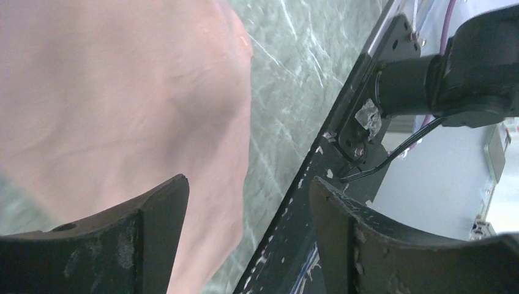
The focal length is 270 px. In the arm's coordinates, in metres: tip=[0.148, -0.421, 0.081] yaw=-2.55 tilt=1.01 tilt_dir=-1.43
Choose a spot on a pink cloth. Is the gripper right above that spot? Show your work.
Pink cloth: pixel (125, 79)
Spot straight below the gripper: (201, 169)
Offset right in the picture ~ -0.053 m
Offset up in the picture ~ 0.061 m
Picture right, in the arm's axes = (cos(yaw), sin(yaw)) = (cos(-2.55), sin(-2.55)) = (-0.830, -0.558)
Picture up, in the arm's axes = (-sin(yaw), cos(yaw)) = (0.558, -0.830)
Move = offset right * picture right + offset up * picture up = -0.053 * (-0.830, -0.558) + 0.061 * (0.558, -0.830) = (0.078, -0.021) m
Target = tip + move = (0.148, -0.421) + (0.078, -0.021) = (0.226, -0.442) m
Length of the move = sqrt(0.078**2 + (-0.021)**2) = 0.081 m
Lined up (within 0.02 m)? 0.081 >= 0.02, so no
